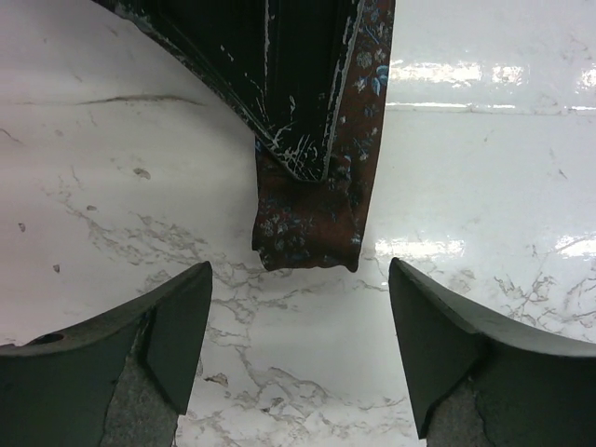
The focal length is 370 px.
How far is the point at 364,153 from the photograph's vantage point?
0.492ft

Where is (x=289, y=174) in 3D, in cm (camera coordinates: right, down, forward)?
(-0.6, -2.0, 14.5)

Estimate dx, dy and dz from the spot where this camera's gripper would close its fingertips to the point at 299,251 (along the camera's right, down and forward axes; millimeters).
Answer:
(0, -8, -5)

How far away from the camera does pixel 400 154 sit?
16.3 cm

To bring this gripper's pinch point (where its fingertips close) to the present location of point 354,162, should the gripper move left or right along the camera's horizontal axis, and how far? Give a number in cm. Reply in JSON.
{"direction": "right", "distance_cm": 2.2}

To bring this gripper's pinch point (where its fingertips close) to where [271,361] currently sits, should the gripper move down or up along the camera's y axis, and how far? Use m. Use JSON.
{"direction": "down", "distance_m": 0.049}

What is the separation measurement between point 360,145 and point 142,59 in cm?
9.7

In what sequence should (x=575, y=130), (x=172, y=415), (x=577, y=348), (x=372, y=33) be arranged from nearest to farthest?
(x=577, y=348) < (x=172, y=415) < (x=372, y=33) < (x=575, y=130)

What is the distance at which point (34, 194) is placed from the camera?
0.158m

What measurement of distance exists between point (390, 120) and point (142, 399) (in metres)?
0.137

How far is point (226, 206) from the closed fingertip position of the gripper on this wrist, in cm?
4.4

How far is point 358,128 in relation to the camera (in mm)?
148

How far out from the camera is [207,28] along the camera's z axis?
107 mm

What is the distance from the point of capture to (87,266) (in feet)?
0.543

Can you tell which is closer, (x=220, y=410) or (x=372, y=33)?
(x=372, y=33)

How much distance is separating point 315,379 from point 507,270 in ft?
0.355

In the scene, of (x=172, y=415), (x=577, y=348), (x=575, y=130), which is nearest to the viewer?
(x=577, y=348)

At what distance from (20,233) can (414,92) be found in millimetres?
184

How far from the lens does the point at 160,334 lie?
9.5cm

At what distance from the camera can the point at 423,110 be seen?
0.159m

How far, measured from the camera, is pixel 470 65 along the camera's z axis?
0.157m

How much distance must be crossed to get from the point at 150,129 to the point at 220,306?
8.5 cm

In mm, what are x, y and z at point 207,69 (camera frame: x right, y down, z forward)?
(-30, -48, 113)

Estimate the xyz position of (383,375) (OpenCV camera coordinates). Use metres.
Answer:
(0.040, 0.076, 0.184)

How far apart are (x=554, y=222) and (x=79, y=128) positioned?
0.718 ft

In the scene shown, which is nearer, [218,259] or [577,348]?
[577,348]

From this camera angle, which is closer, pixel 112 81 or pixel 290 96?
pixel 290 96
